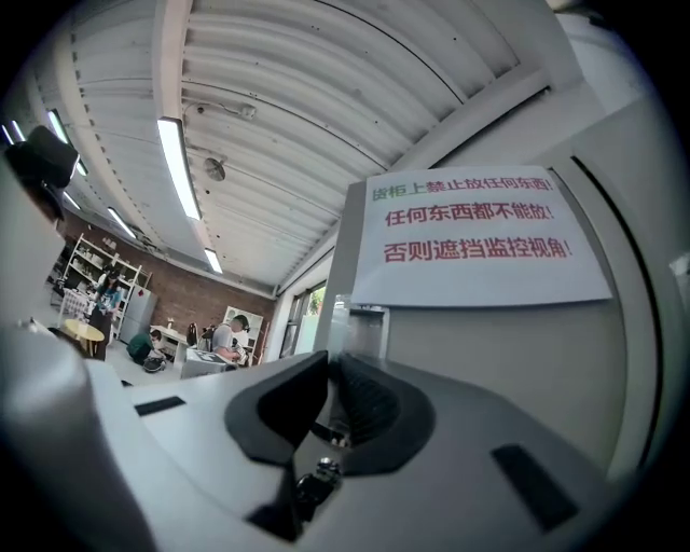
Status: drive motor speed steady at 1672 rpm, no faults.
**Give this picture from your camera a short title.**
Gripper View of a Busy Workroom

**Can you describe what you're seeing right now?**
I see a fisheye view past my gripper's dark jaws of a workshop-like room with a few people at the left, and a paper sign with Chinese writing on a pale surface at the right.

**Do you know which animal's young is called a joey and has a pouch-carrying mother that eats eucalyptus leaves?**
The koala

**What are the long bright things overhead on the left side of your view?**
Ceiling lights

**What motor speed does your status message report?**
The drive motor speed is reported as 1672 rpm.

**From where the camera stands, is pixel [304, 228] or the point at [366, 330] closer?**
The point at [366, 330]

